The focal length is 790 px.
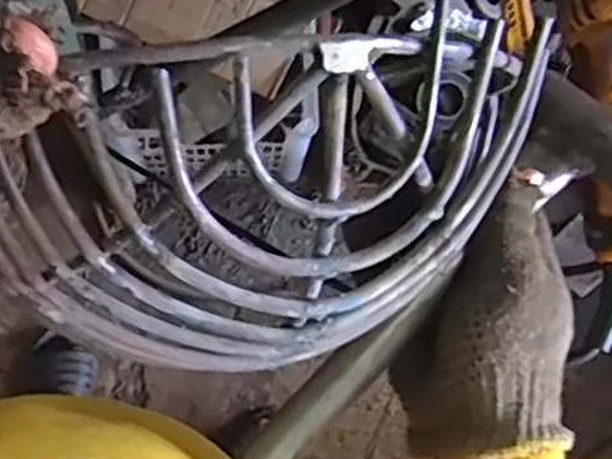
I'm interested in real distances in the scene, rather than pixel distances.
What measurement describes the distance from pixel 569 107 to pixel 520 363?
128 millimetres

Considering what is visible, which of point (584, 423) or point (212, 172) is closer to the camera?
point (212, 172)

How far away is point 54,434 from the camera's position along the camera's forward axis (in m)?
0.344

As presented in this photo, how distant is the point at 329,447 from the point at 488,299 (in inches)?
39.25

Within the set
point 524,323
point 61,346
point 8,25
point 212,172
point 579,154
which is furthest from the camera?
point 61,346

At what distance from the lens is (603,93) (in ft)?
1.477

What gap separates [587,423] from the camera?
1.383 meters

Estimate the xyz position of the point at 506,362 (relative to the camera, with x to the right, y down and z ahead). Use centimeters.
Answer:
(8.4, 5.6, 34.3)

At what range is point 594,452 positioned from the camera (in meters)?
1.376

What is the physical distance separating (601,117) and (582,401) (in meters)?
1.108

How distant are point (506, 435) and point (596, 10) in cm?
24.2

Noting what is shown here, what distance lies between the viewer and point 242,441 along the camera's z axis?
1.295 metres

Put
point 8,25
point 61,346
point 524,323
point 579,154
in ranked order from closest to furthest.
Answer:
point 8,25 < point 524,323 < point 579,154 < point 61,346

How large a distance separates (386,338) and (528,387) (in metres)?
0.065

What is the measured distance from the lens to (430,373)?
364mm

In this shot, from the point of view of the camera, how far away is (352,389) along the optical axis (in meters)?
0.372

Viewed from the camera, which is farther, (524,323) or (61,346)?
(61,346)

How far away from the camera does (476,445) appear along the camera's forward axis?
0.348 meters

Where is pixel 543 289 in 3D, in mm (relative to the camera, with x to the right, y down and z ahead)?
(101, 25, 350)

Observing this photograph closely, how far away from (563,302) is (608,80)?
156 millimetres

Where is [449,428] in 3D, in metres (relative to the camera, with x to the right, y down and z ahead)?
(0.063, 0.088, 0.359)

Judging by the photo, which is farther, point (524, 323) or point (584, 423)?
point (584, 423)

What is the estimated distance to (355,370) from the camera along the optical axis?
37.3 cm
